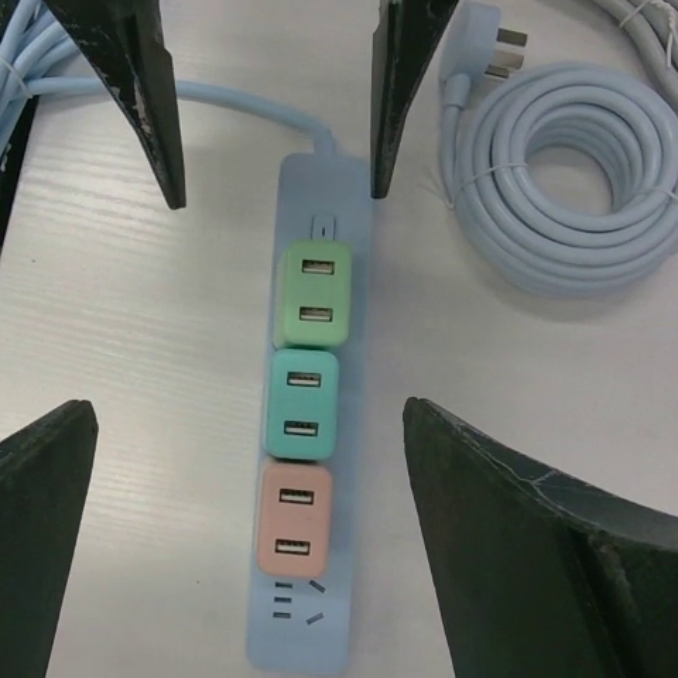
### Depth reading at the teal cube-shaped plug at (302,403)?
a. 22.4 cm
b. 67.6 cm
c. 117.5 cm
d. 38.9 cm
a

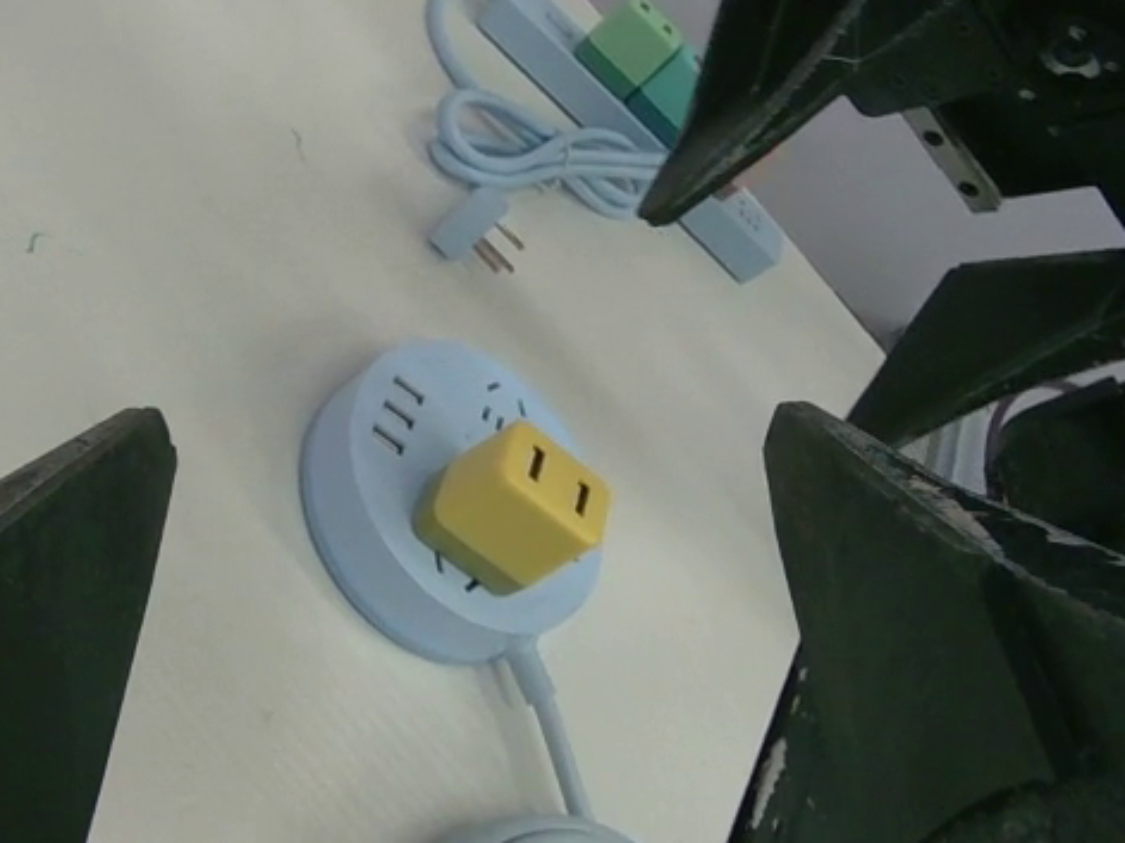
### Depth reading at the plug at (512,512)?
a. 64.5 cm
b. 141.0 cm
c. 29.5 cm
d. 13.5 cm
c

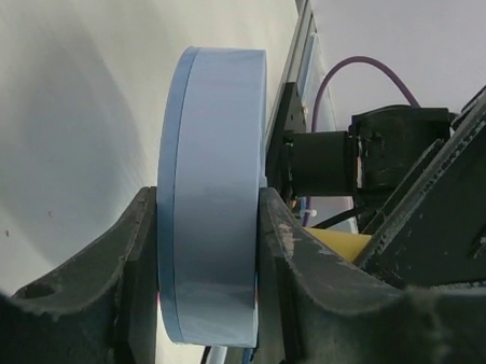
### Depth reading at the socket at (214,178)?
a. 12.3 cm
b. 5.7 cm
a

